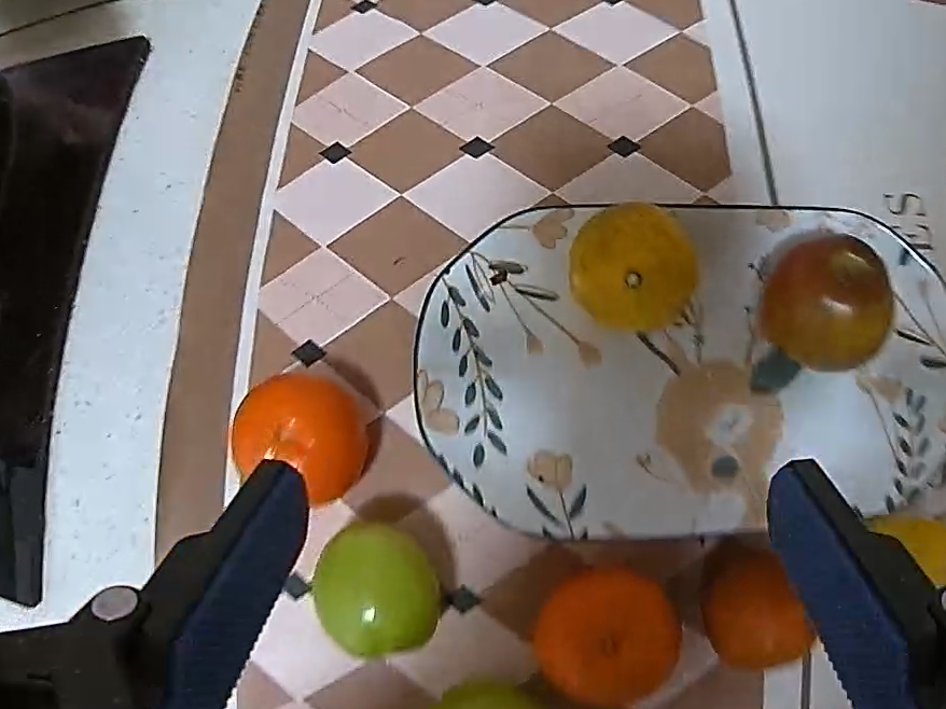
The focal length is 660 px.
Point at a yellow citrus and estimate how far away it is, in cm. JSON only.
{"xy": [631, 264], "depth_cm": 27.3}
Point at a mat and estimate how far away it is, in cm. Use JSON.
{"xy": [486, 89], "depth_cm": 38.2}
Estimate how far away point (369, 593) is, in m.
0.240
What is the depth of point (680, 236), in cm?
28.3
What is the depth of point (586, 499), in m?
0.287
